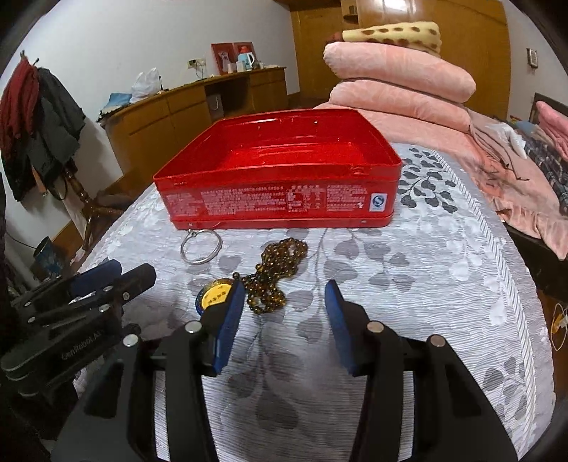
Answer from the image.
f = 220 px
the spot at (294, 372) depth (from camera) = 0.118m
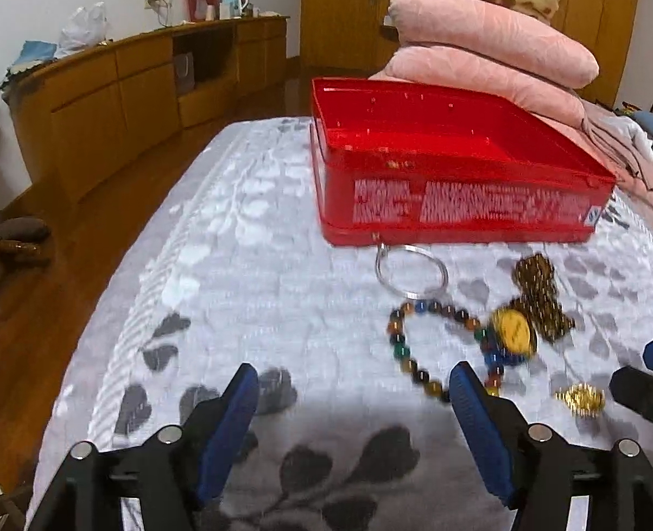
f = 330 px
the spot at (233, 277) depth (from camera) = 0.196m
